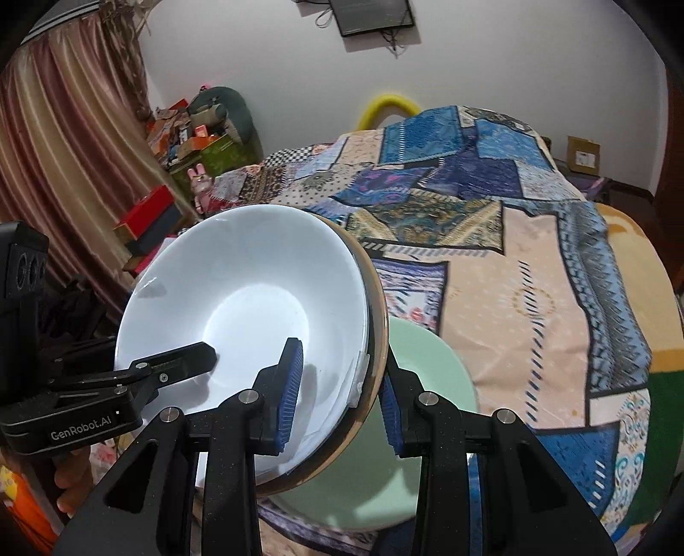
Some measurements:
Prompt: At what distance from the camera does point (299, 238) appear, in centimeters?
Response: 13.6

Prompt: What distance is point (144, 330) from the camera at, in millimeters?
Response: 136

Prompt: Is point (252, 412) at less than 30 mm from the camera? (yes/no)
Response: No.

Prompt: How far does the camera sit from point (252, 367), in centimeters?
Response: 14.1

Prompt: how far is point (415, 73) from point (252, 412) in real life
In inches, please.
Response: 63.6

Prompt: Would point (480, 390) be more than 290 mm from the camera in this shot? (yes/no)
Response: No.

